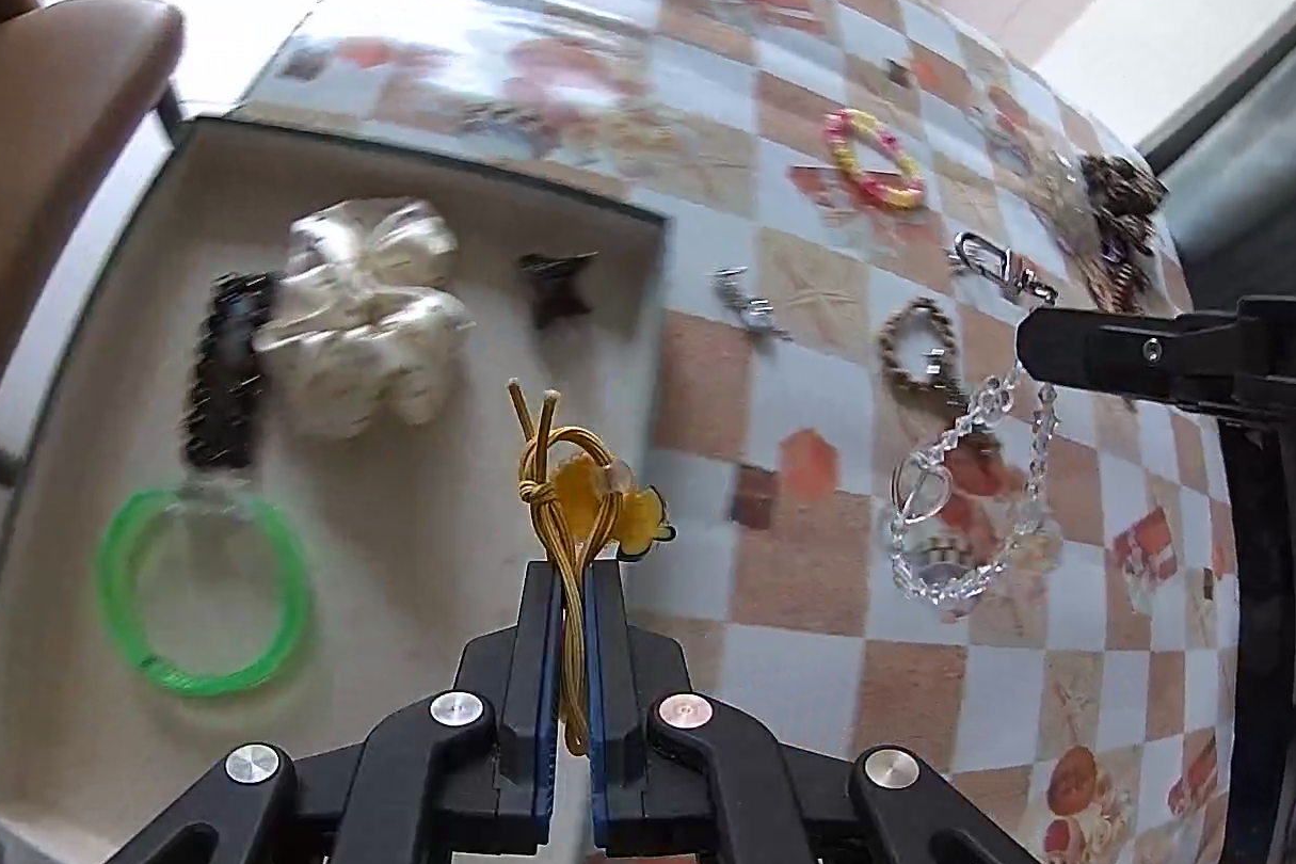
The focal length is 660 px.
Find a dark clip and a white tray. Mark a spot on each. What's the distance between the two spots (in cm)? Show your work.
Dark clip: at (559, 291), depth ≈ 25.2 cm
White tray: at (68, 707), depth ≈ 16.8 cm
Offset across the image ≈ 23.6 cm
Depth offset = 25.2 - 16.8 = 8.4 cm
Total distance = √(offset across the image² + depth offset²) = √(23.6² + 8.4²) = 25.1 cm
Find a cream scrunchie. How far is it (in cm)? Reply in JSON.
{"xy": [362, 323], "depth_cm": 21.1}
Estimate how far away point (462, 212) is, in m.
0.263
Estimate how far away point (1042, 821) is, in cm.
23.4
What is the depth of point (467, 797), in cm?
6.9
